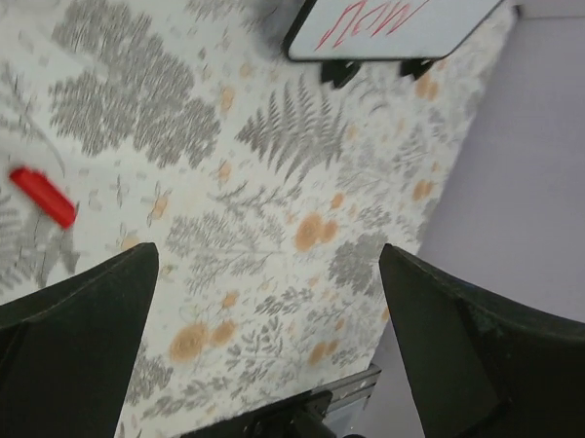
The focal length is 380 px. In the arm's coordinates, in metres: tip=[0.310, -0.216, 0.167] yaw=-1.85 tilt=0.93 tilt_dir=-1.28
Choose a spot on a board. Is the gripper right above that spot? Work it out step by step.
Board: pixel (365, 15)
Where the gripper would land: (96, 171)
Error right in the picture ≈ 0.201 m
Error up in the picture ≈ 0.092 m
Picture right, in the arm's axes = (cos(yaw), sin(yaw)) = (cos(-1.85), sin(-1.85)) = (-0.276, -0.961)
Picture up, in the arm's axes = (-sin(yaw), cos(yaw)) = (0.961, -0.276)
Move = error right × picture right + error up × picture up = 0.201 × (-0.276, -0.961) + 0.092 × (0.961, -0.276) = (0.033, -0.219) m
Goal = tip + move = (0.310, -0.216) + (0.033, -0.219) = (0.343, -0.435) m
Length of the move = √(0.033² + (-0.219)²) = 0.221 m
Lined up (within 0.02 m)? 0.221 ≥ 0.02, so no
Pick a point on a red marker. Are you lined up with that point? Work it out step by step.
Red marker: pixel (33, 182)
Where the gripper would land: (96, 171)
Error right in the picture ≈ -0.038 m
Error up in the picture ≈ 0.004 m
Picture right, in the arm's axes = (cos(yaw), sin(yaw)) = (cos(-1.85), sin(-1.85)) = (-0.276, -0.961)
Picture up, in the arm's axes = (-sin(yaw), cos(yaw)) = (0.961, -0.276)
Move = error right × picture right + error up × picture up = -0.038 × (-0.276, -0.961) + 0.004 × (0.961, -0.276) = (0.014, 0.035) m
Goal = tip + move = (0.310, -0.216) + (0.014, 0.035) = (0.324, -0.181) m
Length of the move = √(0.014² + 0.035²) = 0.038 m
Lined up (within 0.02 m)? 0.038 ≥ 0.02, so no
